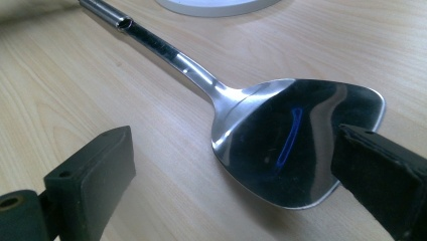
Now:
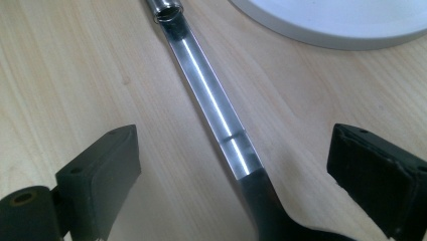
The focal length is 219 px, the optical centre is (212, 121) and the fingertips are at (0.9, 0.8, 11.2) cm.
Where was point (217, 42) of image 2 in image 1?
[169, 32]
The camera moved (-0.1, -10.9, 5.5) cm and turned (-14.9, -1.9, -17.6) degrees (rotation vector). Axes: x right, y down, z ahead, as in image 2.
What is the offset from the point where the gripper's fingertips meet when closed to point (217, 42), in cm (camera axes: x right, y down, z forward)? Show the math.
In image 1: (169, 32)
Lens distortion: small
Corrected for the turn = (169, 32) rotated by (14.9, 1.9, 17.6) degrees = (213, -53)
Shift in y = -53 − 42 = -95 px
Pixels from centre = -53 − 121 = -174 px
Depth = (focal length × move down − pixels from centre × move ahead) / shift = (219 × (-10.9) − (-174) × 5.5) / (-95) = (-2387.1 − (-957)) / (-95) = -1430.1 / (-95) = 15.1 cm
Right of the camera = (x − centre x) × depth / focal length = (217 − 212) × 15.1 / 219 = 0.3 cm
Down from the camera = (y − centre y) × depth / focal length = (42 − 121) × 15.1 / 219 = -5.4 cm
Offset = (right, down, depth) − fingertips = (0.3, -5.4, 15.1) − (0.9, 0.8, 11.2) = (-0.6, -6.2, 3.9) cm
Between the fingers? no
